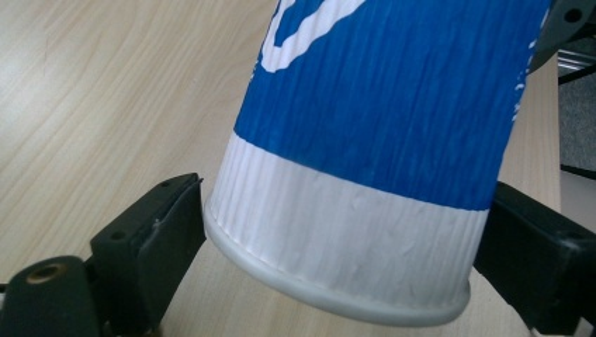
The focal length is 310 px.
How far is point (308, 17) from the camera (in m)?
0.063
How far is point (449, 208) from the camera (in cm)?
6.6
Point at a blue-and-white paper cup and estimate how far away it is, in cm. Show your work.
Pixel: (346, 207)
Opposite edges: (243, 103), (496, 171)
Apparent size = √((496 − 243)² + (171 − 103)²) = 262 px
Real size ≈ 5.9 cm
Distance from the camera = focal length × real size / apparent size = 310 × 5.9 / 262 = 7.0 cm
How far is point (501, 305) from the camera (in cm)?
18.2
